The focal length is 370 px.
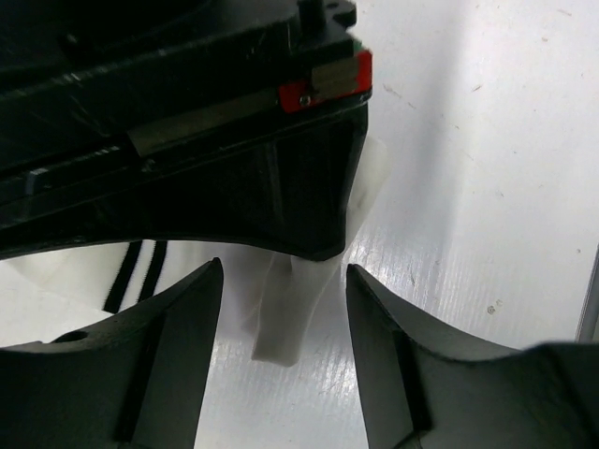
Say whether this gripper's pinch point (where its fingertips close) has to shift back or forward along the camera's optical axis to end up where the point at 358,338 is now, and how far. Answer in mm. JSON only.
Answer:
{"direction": "back", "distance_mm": 32}

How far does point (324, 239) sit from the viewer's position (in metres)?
0.130

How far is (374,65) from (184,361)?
0.144m

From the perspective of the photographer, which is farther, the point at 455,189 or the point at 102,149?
the point at 455,189

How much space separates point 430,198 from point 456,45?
71 millimetres

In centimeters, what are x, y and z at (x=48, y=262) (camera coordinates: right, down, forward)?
(-11.4, 1.6, 16.5)

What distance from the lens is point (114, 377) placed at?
0.063m

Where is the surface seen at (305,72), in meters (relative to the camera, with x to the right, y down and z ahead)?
(0.001, -0.028, 0.066)

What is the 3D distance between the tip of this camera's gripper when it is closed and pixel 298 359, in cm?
4.9

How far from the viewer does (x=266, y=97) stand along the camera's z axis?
7.0 cm

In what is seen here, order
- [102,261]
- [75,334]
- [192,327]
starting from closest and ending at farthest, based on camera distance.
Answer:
[75,334] < [192,327] < [102,261]

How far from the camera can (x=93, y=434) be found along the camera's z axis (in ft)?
0.205

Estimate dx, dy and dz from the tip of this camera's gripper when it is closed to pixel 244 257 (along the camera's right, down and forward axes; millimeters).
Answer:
(-19, -4, 19)

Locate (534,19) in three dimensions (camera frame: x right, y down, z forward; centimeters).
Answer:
(11.0, -9.6, 16.8)

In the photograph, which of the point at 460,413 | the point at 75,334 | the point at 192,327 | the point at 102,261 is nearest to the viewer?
the point at 460,413

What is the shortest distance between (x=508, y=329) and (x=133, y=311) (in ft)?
0.554

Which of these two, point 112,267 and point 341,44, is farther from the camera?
point 112,267

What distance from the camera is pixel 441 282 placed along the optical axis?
0.568 feet

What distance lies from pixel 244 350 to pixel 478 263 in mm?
118

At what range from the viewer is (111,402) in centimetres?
6.3

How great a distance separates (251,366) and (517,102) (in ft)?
0.576

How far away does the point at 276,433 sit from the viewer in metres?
0.174

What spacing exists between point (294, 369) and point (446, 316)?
77 millimetres

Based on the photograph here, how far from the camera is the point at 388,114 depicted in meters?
0.167

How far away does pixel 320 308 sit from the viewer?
171mm

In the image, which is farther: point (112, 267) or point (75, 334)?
point (112, 267)

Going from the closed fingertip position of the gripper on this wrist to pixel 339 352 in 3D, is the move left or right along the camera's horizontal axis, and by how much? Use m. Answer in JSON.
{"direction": "right", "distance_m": 0.025}
